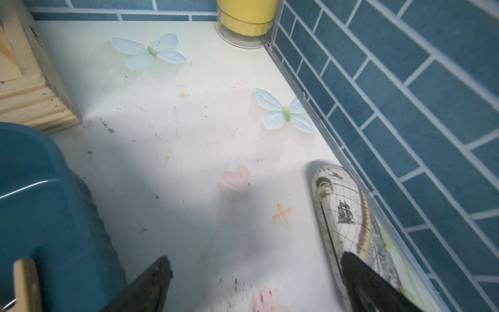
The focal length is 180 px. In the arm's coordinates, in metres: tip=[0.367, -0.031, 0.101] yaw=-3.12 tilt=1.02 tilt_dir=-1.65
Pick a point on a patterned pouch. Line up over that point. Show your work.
Patterned pouch: at (342, 211)
Going straight down, the gripper lands at: (236, 268)
Offset right in the picture ≈ 0.109 m
Offset up in the picture ≈ 0.052 m
Picture right, in the arm's axes = (cos(yaw), sin(yaw)) = (cos(-3.12), sin(-3.12)) = (-1.000, -0.022)
Picture up, in the arm's axes = (-sin(yaw), cos(yaw)) = (0.022, -1.000)
Move = offset right · picture right + offset up · picture up = 0.109 · (-1.000, -0.022) + 0.052 · (0.022, -1.000) = (-0.108, -0.054) m
Target = tip + move = (0.367, -0.031) + (-0.108, -0.054) = (0.259, -0.085) m
Length of the move = √((-0.108)² + (-0.054)²) = 0.121 m
Lined up already (within 0.02 m)? 0.121 ≥ 0.02, so no
